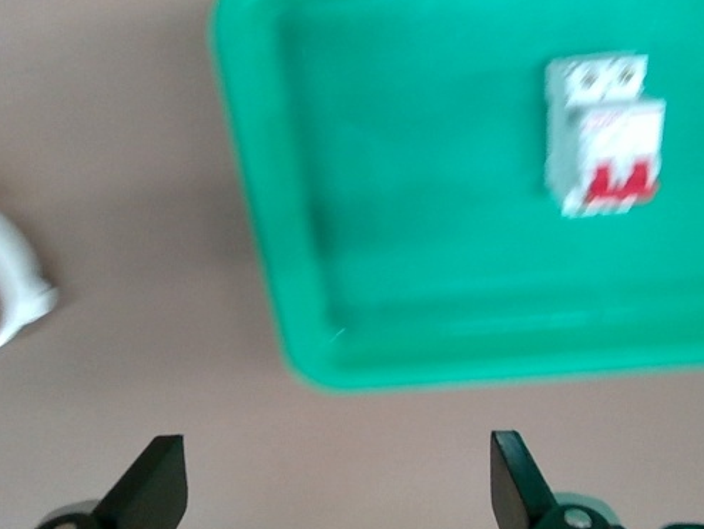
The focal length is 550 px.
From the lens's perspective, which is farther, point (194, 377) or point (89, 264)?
point (194, 377)

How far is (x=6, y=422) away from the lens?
1.488ft

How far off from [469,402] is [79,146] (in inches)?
12.53

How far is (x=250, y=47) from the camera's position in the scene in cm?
28.4

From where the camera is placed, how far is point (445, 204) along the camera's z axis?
340mm

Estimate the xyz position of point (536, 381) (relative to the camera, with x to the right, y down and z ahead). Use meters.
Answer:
(0.135, 0.085, 0.400)

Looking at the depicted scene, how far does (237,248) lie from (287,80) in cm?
11.5

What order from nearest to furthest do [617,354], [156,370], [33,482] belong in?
1. [617,354]
2. [156,370]
3. [33,482]

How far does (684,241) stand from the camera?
0.340 metres

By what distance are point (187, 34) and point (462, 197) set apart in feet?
0.605

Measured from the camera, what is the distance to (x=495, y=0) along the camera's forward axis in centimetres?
28.4

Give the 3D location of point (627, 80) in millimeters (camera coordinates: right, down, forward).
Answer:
(132, -88, 254)

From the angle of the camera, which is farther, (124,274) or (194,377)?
(194,377)

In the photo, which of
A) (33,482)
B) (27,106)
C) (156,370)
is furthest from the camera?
(33,482)

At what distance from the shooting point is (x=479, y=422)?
0.422m

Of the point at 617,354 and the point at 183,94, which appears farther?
the point at 617,354

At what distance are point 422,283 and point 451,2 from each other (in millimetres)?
172

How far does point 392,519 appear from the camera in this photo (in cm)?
48.0

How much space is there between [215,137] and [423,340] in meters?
0.189

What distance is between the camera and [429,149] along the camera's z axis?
1.065 feet

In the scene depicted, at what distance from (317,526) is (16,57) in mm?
421

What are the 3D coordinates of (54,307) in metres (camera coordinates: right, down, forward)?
(-0.210, 0.030, 0.397)

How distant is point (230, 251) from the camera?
0.367m
